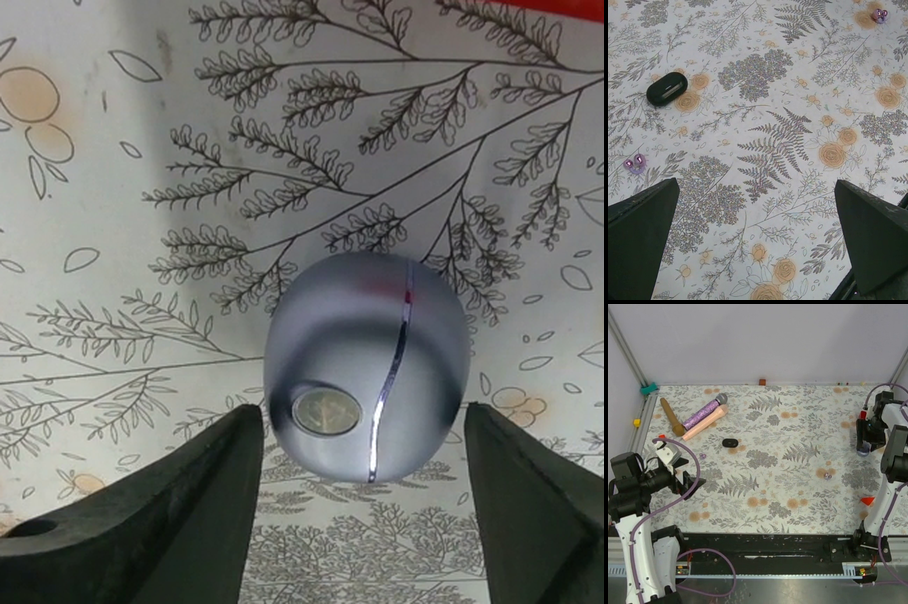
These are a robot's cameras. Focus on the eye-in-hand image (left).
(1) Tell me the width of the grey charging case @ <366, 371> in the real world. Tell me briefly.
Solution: The grey charging case @ <366, 371> is roughly 0.047 m across.
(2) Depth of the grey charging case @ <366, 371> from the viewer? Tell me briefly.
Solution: From the lens, the grey charging case @ <366, 371> is about 0.130 m away.
